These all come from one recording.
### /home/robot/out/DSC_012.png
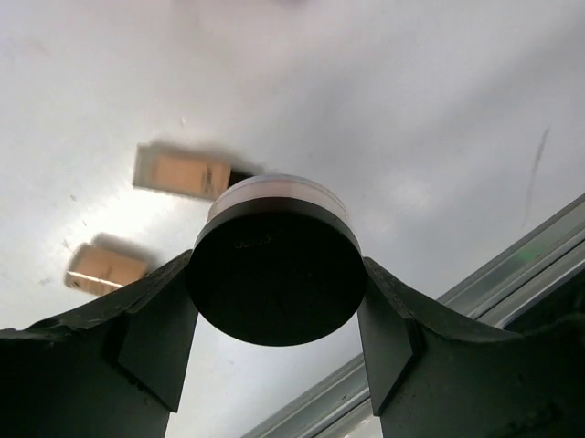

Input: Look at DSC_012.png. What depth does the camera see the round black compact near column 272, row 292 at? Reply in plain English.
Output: The estimated depth of the round black compact near column 272, row 292 from the camera is 121 millimetres.
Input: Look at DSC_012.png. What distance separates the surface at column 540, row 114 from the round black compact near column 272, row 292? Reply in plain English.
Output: Going straight from the surface at column 540, row 114 to the round black compact near column 272, row 292 covers 348 millimetres.
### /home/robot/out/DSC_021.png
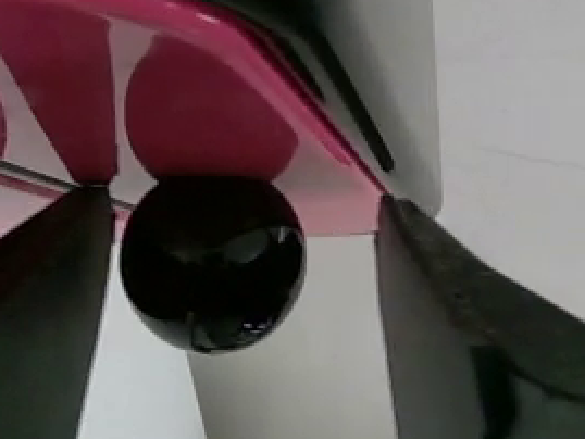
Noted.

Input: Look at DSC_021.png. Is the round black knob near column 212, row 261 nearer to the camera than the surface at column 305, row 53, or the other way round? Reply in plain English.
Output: Of the surface at column 305, row 53 and the round black knob near column 212, row 261, the camera is closer to the surface at column 305, row 53.
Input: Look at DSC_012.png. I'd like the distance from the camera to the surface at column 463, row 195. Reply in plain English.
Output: The picture puts the surface at column 463, row 195 at a depth of 342 millimetres.
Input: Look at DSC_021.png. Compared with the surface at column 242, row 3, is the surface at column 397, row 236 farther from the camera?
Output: Yep
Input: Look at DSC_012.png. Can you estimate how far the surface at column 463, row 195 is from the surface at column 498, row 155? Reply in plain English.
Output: The straight-line distance between the surface at column 498, row 155 and the surface at column 463, row 195 is 50 millimetres.
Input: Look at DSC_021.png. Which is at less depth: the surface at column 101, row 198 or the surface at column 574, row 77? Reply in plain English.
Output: Comparing how far the surface at column 101, row 198 and the surface at column 574, row 77 are from the camera, the nearer is the surface at column 101, row 198.
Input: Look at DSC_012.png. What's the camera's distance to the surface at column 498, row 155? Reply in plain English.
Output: Seen from the camera, the surface at column 498, row 155 lies at a depth of 339 millimetres.
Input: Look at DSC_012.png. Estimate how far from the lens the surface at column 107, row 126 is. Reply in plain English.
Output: The distance between the camera and the surface at column 107, row 126 comes out to 279 millimetres.
